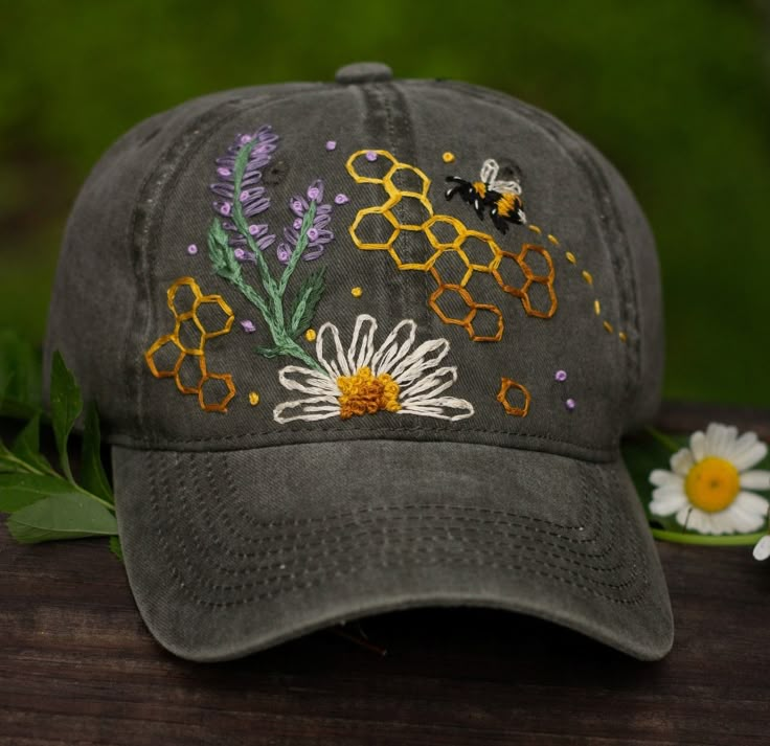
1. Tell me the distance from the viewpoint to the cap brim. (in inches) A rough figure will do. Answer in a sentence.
In this image, the depth of the cap brim is roughly 17 in.
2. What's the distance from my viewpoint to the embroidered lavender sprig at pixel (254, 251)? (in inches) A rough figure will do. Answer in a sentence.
The image puts the embroidered lavender sprig at pixel (254, 251) at a depth of 19 in.
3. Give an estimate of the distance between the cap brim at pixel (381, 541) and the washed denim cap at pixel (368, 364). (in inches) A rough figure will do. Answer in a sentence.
The vector from the cap brim at pixel (381, 541) to the washed denim cap at pixel (368, 364) has a length of 2 in.
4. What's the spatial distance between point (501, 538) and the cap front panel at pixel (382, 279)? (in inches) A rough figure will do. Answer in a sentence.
From point (501, 538) to the cap front panel at pixel (382, 279) it is 3 in.
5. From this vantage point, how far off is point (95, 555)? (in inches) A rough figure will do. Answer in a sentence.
From the viewpoint of this photo, point (95, 555) is 19 in away.
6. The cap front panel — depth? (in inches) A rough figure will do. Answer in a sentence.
The distance from the camera to the cap front panel is 19 in.
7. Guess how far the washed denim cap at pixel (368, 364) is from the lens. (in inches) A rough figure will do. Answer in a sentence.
The z-distance from the camera to the washed denim cap at pixel (368, 364) is 18 in.
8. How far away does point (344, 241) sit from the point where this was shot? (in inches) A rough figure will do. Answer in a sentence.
The image puts point (344, 241) at a depth of 19 in.
